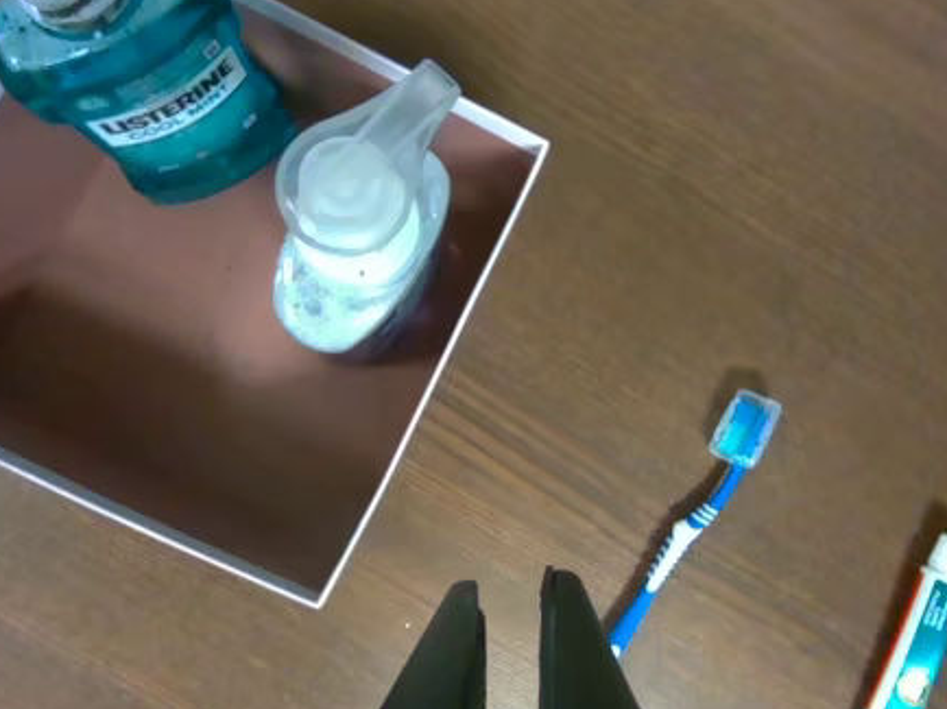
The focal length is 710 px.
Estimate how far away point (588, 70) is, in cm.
36.8
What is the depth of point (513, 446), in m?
0.351
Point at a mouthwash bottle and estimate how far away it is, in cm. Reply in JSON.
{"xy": [112, 49], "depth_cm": 21.5}
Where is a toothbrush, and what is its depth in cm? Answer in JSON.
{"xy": [751, 413], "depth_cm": 35.0}
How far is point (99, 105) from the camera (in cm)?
22.7
